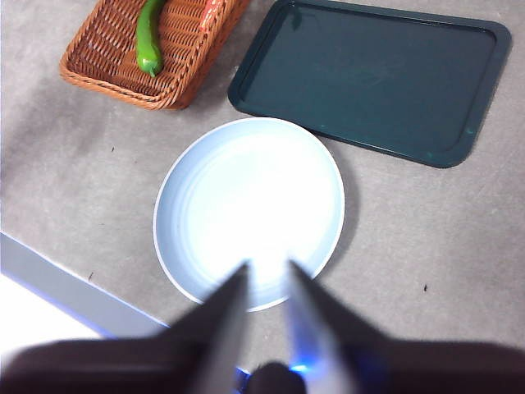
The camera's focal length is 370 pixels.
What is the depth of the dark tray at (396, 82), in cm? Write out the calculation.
Actual size ~ 26.9 cm
Edges: (255, 36), (489, 101)
Apparent size = sqrt((489 - 255)**2 + (101 - 36)**2) = 243 px
Distance = focal length * actual size / apparent size = 370 * 26.9 / 243 = 41.0 cm
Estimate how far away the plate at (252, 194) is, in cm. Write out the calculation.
Actual size ~ 19.6 cm
Edges: (158, 198), (341, 227)
Apparent size = sqrt((341 - 158)**2 + (227 - 198)**2) = 185 px
Distance = focal length * actual size / apparent size = 370 * 19.6 / 185 = 39.2 cm
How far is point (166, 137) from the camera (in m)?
0.457
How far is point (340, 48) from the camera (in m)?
0.416
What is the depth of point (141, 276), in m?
0.403
